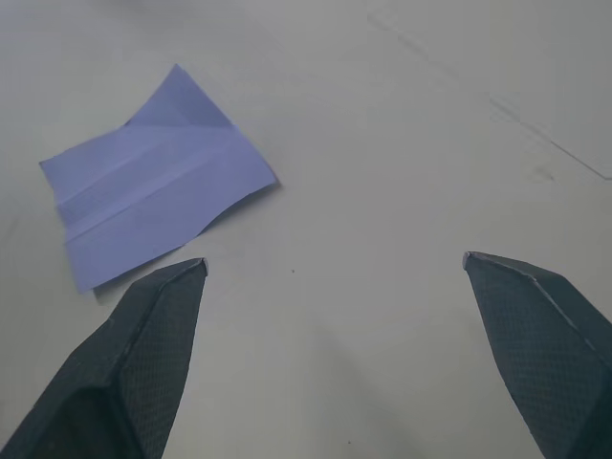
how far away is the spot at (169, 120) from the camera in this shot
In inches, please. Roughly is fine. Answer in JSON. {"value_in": 11}
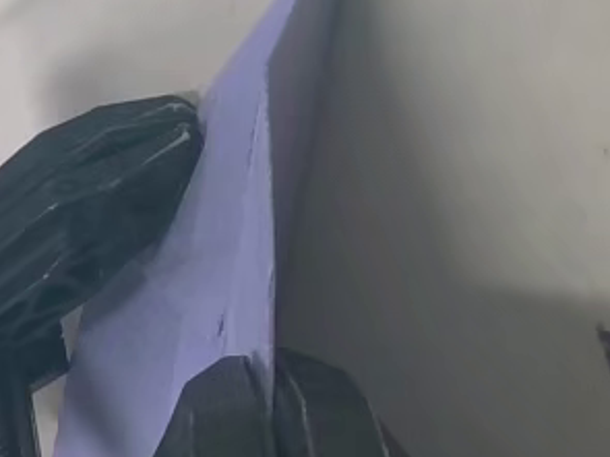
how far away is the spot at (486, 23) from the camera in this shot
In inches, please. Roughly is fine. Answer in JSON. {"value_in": 4}
